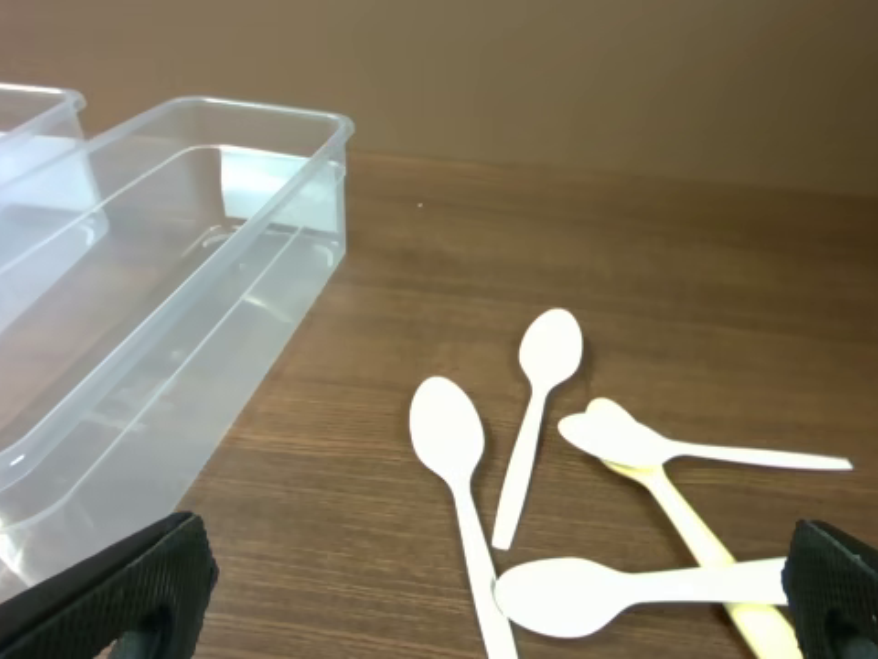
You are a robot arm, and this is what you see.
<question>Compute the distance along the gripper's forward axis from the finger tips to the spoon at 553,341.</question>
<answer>26.2 cm.</answer>
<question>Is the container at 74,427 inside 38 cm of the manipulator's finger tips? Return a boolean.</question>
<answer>true</answer>
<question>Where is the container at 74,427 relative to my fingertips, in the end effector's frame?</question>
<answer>Move 14.0 cm to the left, 3.9 cm down and 9.0 cm forward.</answer>
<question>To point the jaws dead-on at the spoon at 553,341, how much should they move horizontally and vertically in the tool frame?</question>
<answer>Aligning the claw with the spoon at 553,341 in the gripper's frame takes 3.3 cm to the right and 9.1 cm down.</answer>
